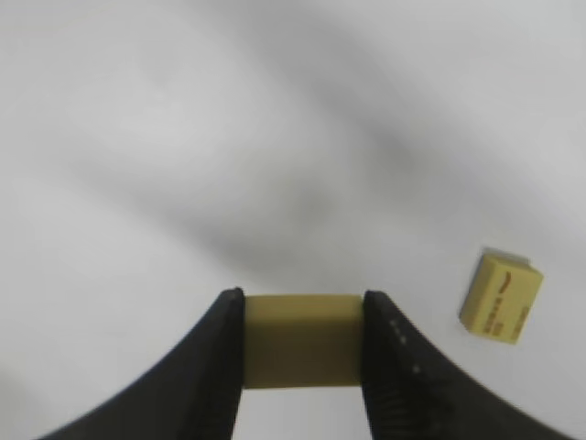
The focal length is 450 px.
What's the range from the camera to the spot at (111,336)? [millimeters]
185mm
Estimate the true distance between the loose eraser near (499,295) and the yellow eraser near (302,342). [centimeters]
10.6cm
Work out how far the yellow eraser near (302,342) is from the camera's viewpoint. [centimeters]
11.0cm
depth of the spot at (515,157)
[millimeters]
175mm
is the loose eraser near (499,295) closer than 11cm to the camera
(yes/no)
No
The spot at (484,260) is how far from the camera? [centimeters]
18.3cm
